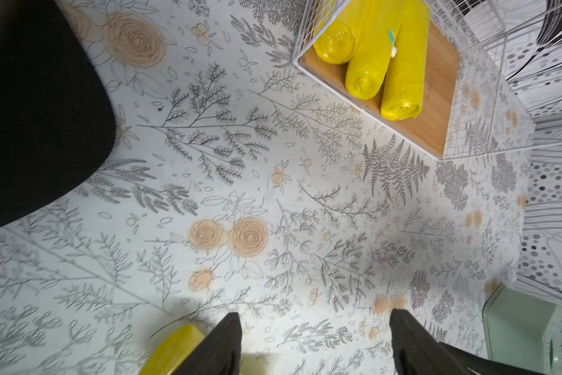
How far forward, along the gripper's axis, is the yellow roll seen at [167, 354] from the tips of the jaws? 34 mm.
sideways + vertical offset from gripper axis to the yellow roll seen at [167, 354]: Left: 109 mm and down: 84 mm.
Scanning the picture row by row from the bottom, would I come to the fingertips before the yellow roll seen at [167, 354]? No.
